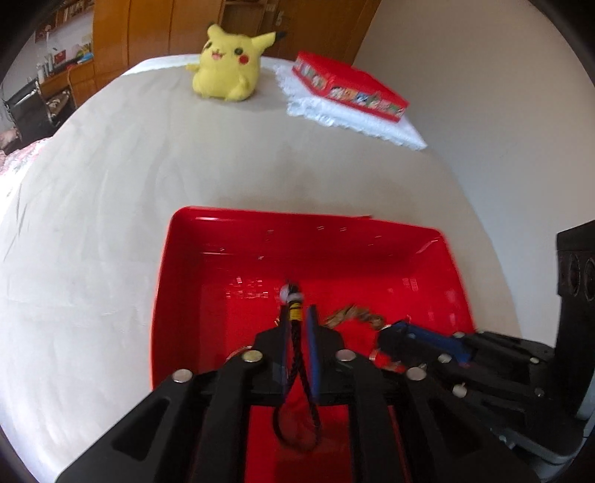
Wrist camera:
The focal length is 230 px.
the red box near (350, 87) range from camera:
37.4cm.
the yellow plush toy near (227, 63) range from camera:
26.8cm.
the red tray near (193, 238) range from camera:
16.8cm.
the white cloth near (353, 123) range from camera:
39.6cm.
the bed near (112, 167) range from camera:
21.4cm.
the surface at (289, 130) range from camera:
34.0cm.
